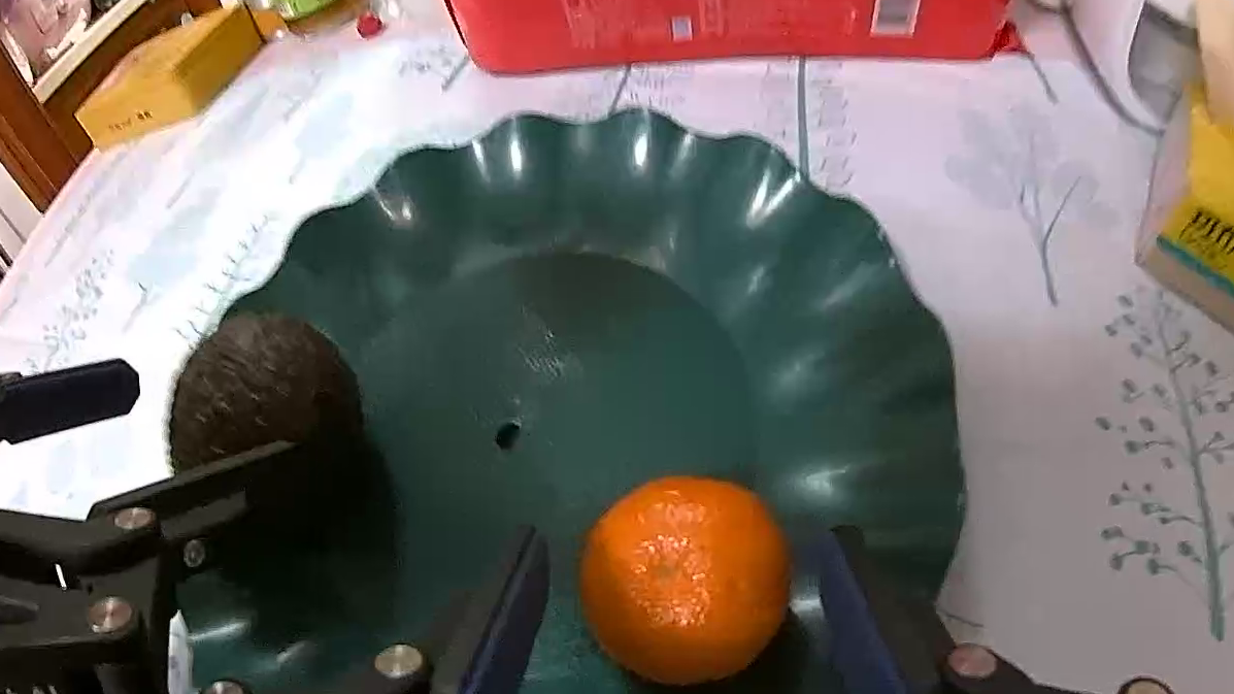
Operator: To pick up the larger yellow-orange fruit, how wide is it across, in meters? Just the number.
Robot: 0.044
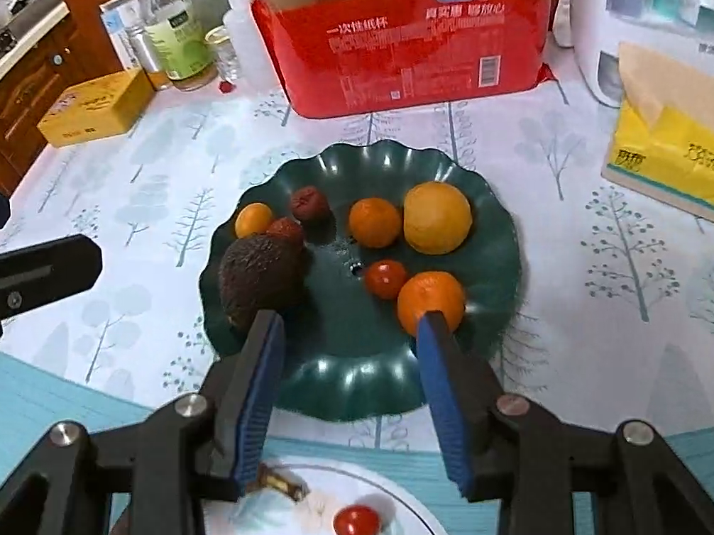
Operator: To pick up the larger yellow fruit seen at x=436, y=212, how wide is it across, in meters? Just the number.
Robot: 0.050
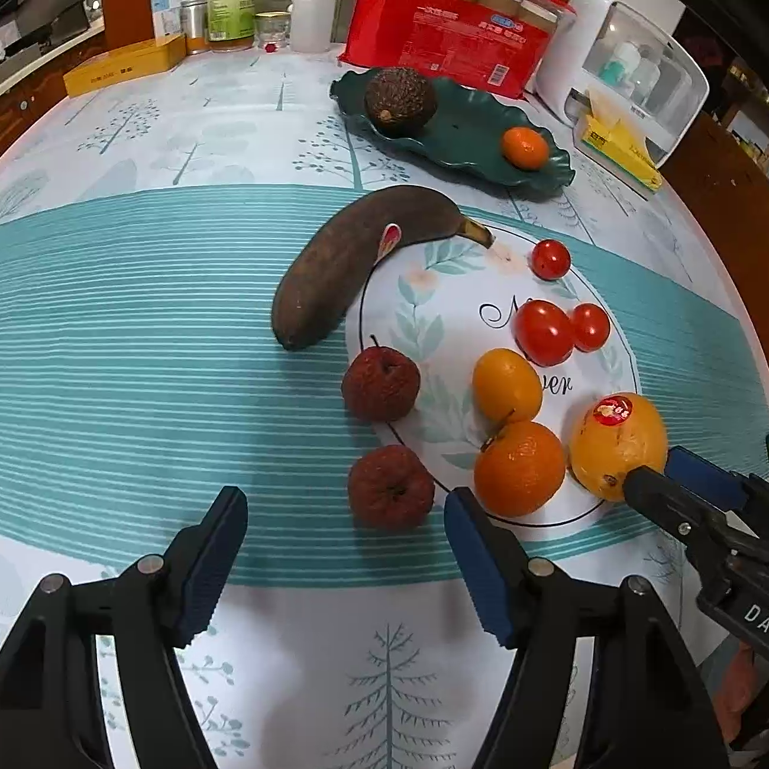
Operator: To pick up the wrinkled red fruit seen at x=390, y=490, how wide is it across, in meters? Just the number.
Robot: 0.031
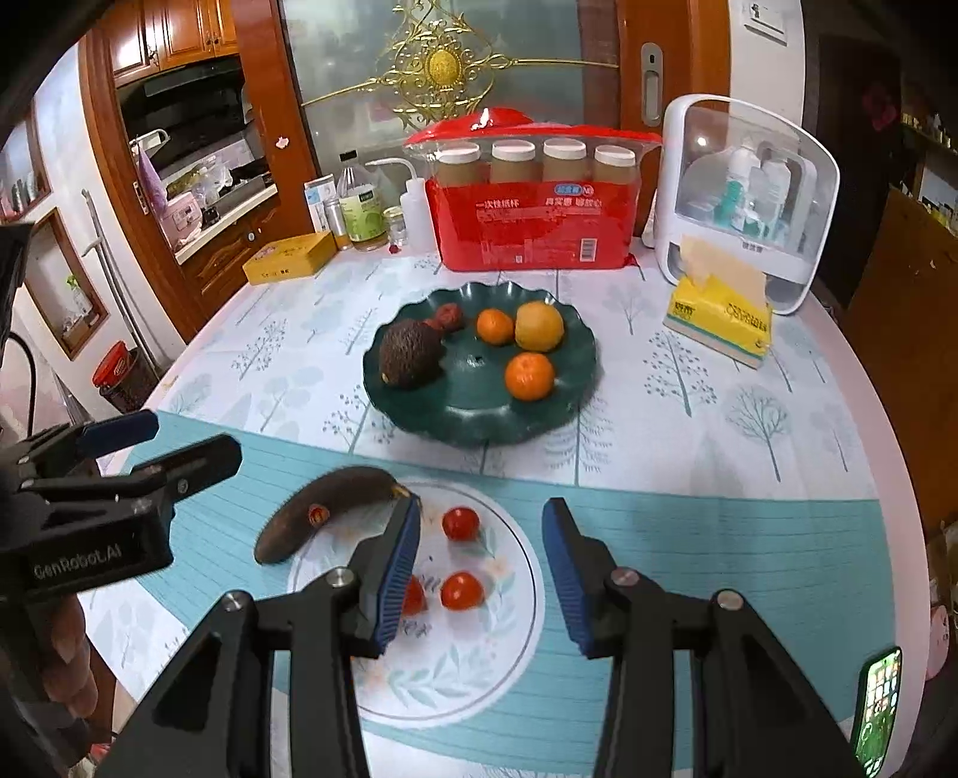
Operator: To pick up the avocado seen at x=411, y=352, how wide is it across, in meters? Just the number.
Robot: 0.058
